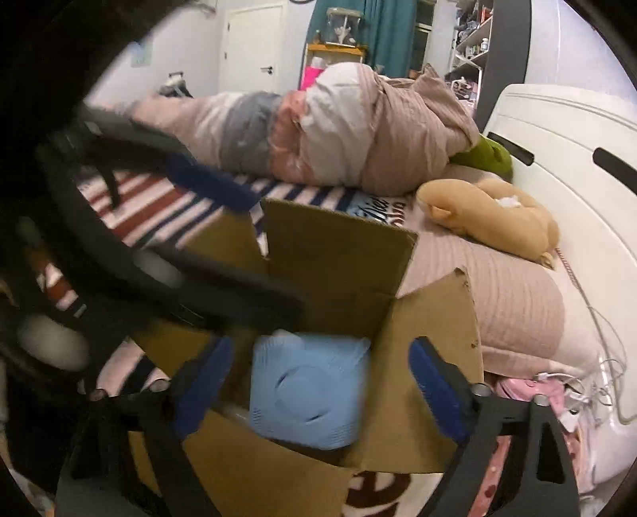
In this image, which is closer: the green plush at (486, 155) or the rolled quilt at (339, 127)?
The rolled quilt.
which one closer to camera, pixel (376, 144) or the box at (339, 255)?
The box at (339, 255).
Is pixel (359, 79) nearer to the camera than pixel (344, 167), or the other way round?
Pixel (359, 79).
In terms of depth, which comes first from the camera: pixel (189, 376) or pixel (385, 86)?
Pixel (189, 376).
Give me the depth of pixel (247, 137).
About 55.5 cm.
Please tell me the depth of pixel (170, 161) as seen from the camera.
About 10.0 cm.
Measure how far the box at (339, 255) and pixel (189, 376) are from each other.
About 15.9 cm.
